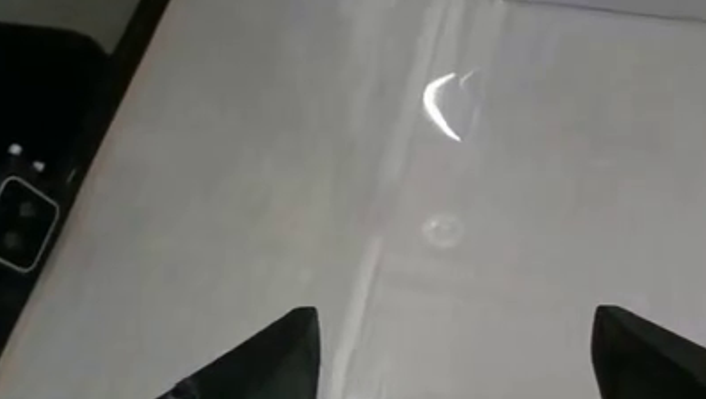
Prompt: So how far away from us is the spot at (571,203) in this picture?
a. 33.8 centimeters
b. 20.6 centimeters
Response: a

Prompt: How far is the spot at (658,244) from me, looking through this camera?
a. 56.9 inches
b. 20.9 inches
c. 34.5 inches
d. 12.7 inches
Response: d

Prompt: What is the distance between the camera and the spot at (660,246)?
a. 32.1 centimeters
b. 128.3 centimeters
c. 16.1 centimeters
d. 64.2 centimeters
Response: a

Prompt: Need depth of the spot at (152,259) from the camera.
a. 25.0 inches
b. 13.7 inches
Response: b

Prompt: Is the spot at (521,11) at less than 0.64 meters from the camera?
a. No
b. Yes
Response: b

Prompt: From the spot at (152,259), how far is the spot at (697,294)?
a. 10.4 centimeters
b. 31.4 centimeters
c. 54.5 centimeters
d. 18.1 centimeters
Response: b

